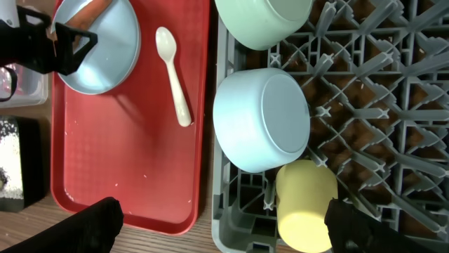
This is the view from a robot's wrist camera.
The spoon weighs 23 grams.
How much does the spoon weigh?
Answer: The spoon weighs 23 grams.
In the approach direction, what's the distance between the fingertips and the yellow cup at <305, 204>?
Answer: 4.0 inches
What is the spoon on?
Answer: A red tray
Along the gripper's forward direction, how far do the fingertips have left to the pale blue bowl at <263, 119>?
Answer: 4.5 inches
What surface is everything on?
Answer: A wooden surface
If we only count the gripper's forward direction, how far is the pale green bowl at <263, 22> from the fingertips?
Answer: 6.7 inches
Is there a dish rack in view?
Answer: Yes, there is
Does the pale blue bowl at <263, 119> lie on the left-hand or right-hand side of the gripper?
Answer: Right
